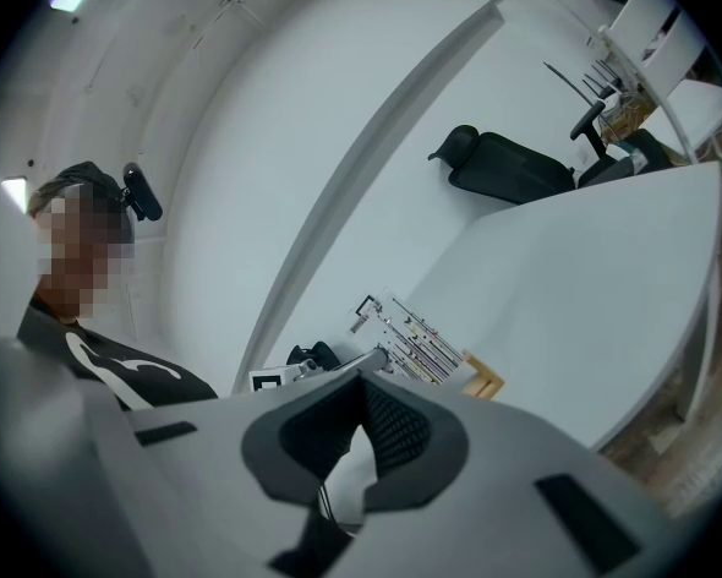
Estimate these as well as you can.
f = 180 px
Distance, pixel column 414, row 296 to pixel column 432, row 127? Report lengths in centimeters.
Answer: About 93.0 cm
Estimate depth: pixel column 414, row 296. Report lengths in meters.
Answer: About 0.959 m
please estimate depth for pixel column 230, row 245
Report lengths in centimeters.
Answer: About 113.6 cm
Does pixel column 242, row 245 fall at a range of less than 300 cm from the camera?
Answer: Yep
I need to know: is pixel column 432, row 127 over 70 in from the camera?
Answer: Nope
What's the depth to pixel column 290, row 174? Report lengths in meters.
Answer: About 0.899 m
